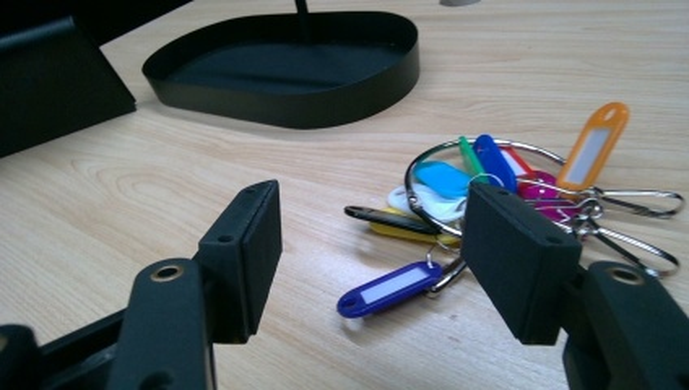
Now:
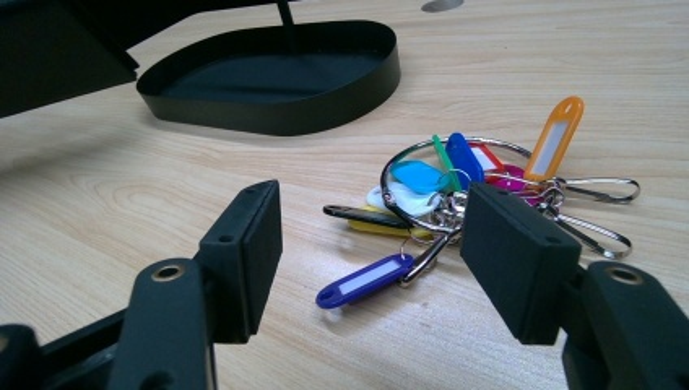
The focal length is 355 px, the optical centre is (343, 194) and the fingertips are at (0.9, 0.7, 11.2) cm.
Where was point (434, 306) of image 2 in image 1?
[464, 319]
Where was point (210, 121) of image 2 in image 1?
[220, 109]
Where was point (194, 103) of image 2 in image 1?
[202, 90]
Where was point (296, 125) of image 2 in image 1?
[311, 119]
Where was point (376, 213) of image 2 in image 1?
[398, 216]
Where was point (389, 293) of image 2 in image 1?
[415, 303]
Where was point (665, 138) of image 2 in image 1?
out of view
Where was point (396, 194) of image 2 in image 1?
[421, 197]
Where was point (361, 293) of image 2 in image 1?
[387, 302]
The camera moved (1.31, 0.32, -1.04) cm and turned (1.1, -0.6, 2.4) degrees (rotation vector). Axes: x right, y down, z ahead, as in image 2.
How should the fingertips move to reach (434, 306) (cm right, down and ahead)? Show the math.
Same point in image 1: (464, 319)
Lens distortion: small
With the camera's turn undone = (464, 319) rotated by (-1.1, 0.6, -2.4) degrees = (474, 322)
Parallax in x = 474 − 434 = 40 px
Pixels from centre = 474 − 343 = 131 px
Depth = (focal length × move right − pixels from centre × move ahead) ÷ parallax = (355 × 1.31 − 131 × (-1.04)) ÷ 40 = (465.05 − (-136.24)) ÷ 40 = 601.29 ÷ 40 = 15.0 cm
Right of the camera = (x − centre x) × depth ÷ focal length = (434 − 343) × 15.0 ÷ 355 = 3.8 cm
Down from the camera = (y − centre y) × depth ÷ focal length = (306 − 194) × 15.0 ÷ 355 = 4.7 cm
From the fingertips = (right, down, depth) − fingertips = (3.8, 4.7, 15.0) − (0.9, 0.7, 11.2) = (2.9, 4.0, 3.8) cm
Between the fingers? no
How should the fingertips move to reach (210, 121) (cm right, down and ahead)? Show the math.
Same point in image 1: (220, 109)
Lens distortion: small
With the camera's turn undone = (220, 109) rotated by (-1.1, 0.6, -2.4) degrees = (221, 122)
Parallax in x = 221 − 210 = 11 px
Pixels from centre = 221 − 343 = -122 px
Depth = (focal length × move right − pixels from centre × move ahead) ÷ parallax = (355 × 1.31 − (-122) × (-1.04)) ÷ 11 = (465.05 − 126.88) ÷ 11 = 338.17 ÷ 11 = 30.7 cm
Right of the camera = (x − centre x) × depth ÷ focal length = (210 − 343) × 30.7 ÷ 355 = -11.5 cm
Down from the camera = (y − centre y) × depth ÷ focal length = (121 − 194) × 30.7 ÷ 355 = -6.3 cm
From the fingertips = (right, down, depth) − fingertips = (-11.5, -6.3, 30.7) − (0.9, 0.7, 11.2) = (-12.4, -7.0, 19.5) cm
Between the fingers? no
